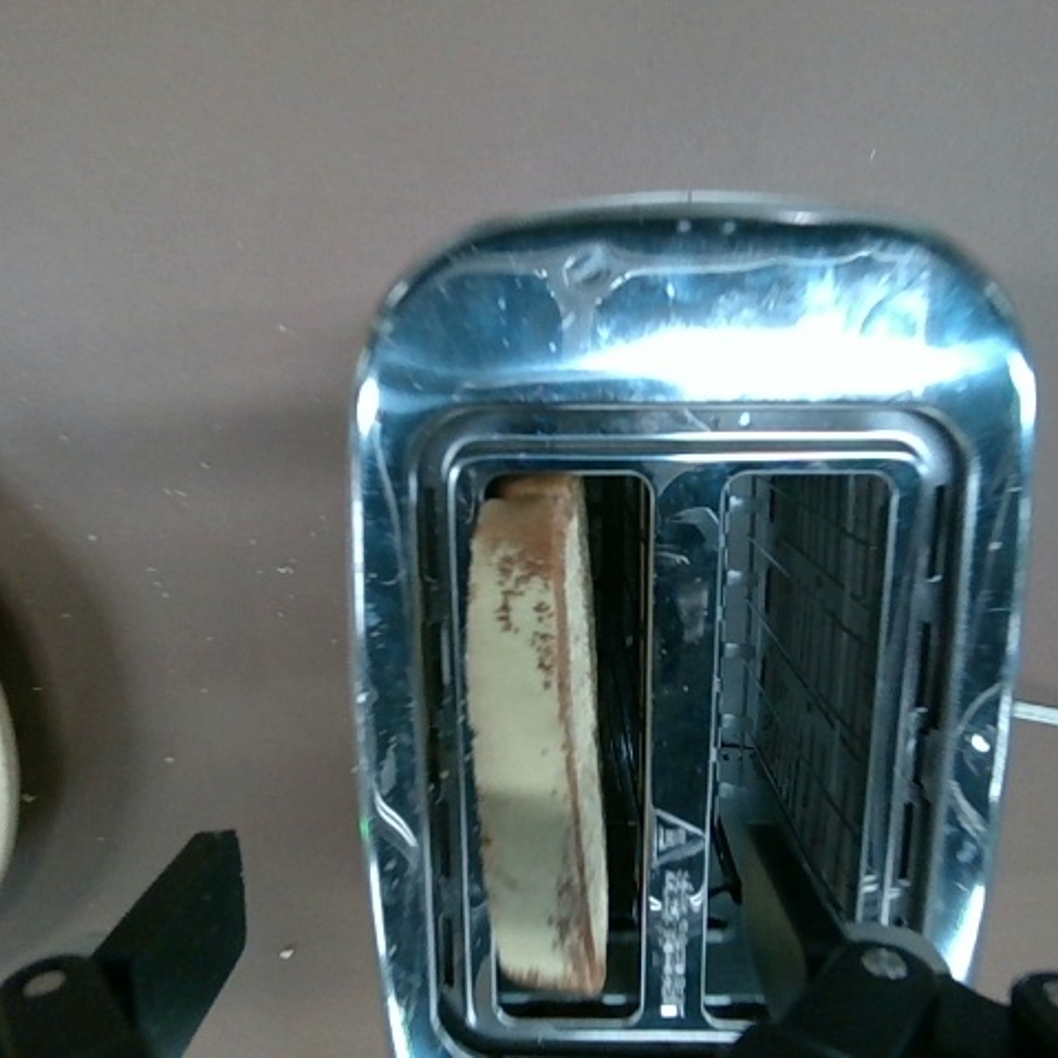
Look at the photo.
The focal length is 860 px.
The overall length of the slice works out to 11 centimetres.
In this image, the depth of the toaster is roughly 18 centimetres.
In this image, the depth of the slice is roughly 16 centimetres.
